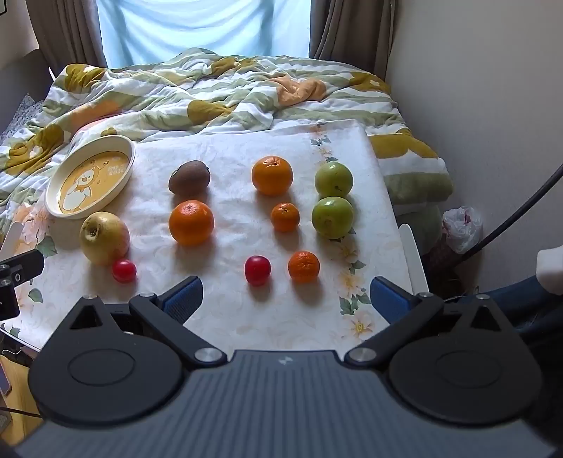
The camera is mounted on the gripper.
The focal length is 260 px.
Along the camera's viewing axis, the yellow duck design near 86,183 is 37 centimetres out.
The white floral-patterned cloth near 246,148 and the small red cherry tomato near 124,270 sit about 28 centimetres from each other.
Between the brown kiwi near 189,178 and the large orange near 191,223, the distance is 8 centimetres.
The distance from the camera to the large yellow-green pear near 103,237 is 26 centimetres.
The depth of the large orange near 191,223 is 29 centimetres.
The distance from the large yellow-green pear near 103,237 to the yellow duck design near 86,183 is 20 centimetres.
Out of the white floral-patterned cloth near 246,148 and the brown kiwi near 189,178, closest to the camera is the brown kiwi.
